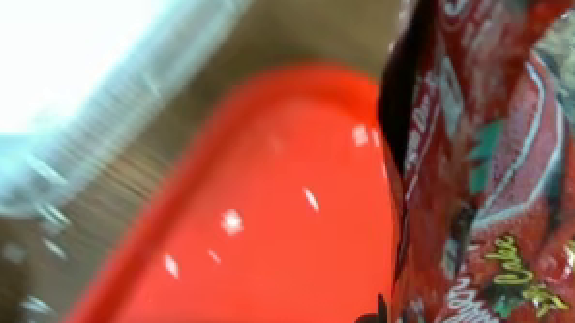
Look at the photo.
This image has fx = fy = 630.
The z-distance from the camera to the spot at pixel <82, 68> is 25.5 cm.
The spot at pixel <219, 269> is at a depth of 26.3 cm.
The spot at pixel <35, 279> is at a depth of 26.0 cm.
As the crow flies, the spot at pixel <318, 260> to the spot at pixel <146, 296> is 6.8 cm.
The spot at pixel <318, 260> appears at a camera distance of 26.6 cm.
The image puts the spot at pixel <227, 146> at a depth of 26.1 cm.
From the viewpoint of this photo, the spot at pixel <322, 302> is 26.7 cm away.
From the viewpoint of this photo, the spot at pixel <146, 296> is 26.1 cm away.
